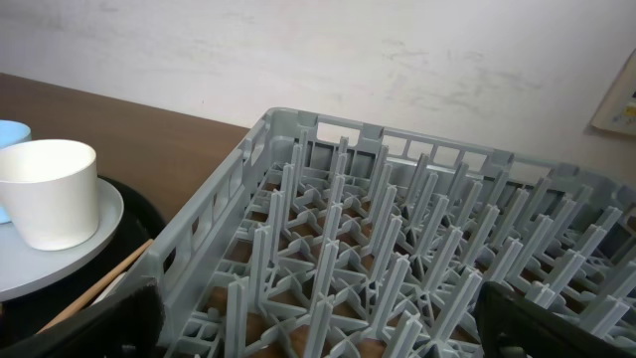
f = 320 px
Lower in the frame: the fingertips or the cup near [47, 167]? The fingertips.
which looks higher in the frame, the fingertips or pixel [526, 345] The fingertips.
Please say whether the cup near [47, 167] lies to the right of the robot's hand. No.
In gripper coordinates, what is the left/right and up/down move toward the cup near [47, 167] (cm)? 25.3 cm to the left; 4.4 cm down.
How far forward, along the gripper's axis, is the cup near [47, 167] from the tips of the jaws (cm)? About 20.3 cm.
